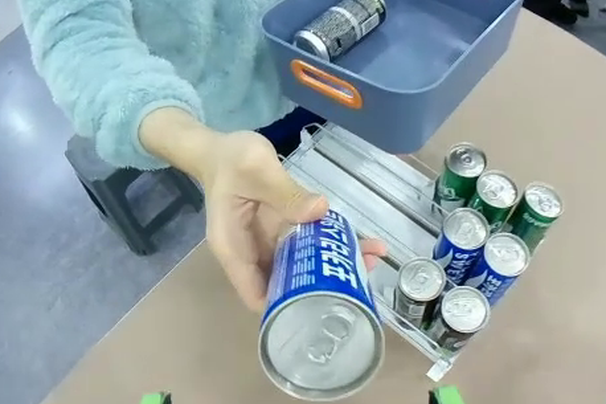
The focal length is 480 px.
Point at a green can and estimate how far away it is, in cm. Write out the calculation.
Position in the image: (463, 160)
Edges: (443, 171), (475, 185)
Apparent size = √((475 − 443)² + (185 − 171)²) = 35 px
Actual size ≈ 4.2 cm
Distance = focal length × actual size ÷ apparent size = 480 × 4.2 ÷ 35 = 57.6 cm
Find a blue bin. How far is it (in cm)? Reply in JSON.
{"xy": [393, 90], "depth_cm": 38.8}
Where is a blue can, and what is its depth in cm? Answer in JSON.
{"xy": [504, 260], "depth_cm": 48.3}
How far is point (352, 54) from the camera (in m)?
0.511
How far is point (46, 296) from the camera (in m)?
1.670
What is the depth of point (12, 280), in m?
1.712
